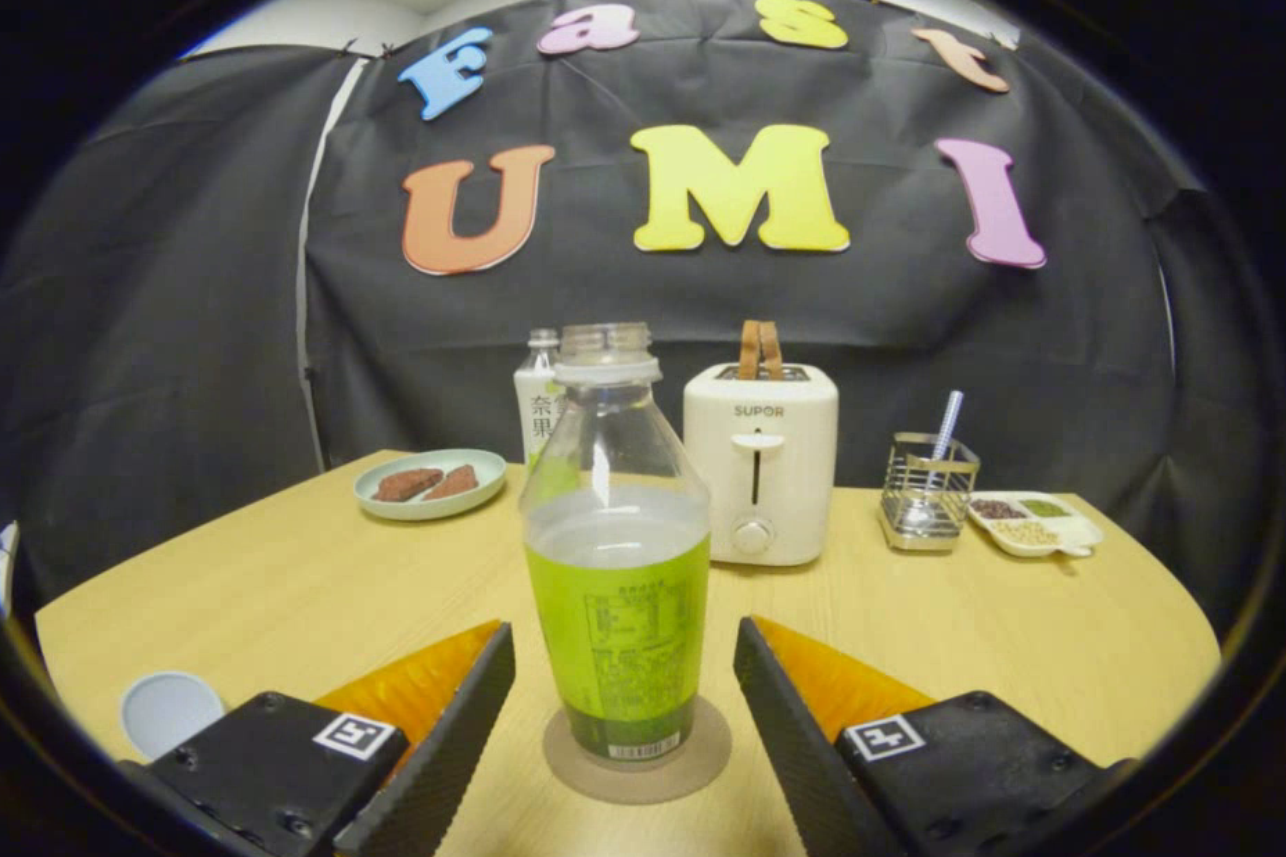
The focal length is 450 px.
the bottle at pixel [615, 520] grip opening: 5.8 cm
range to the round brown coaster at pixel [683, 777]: 16.3 cm
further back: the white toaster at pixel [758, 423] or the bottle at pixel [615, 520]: the white toaster
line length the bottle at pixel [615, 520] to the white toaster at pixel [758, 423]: 24.1 cm
